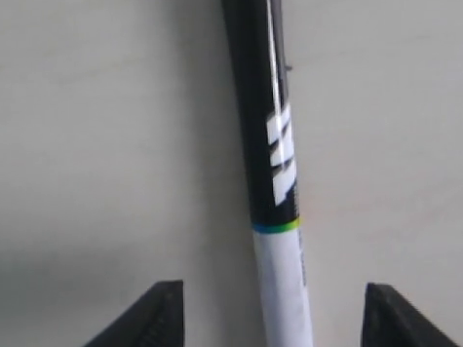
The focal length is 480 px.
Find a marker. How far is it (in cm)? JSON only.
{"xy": [284, 300], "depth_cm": 14.5}
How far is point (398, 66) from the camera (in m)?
0.141
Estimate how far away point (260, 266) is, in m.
0.145
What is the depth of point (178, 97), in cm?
13.8
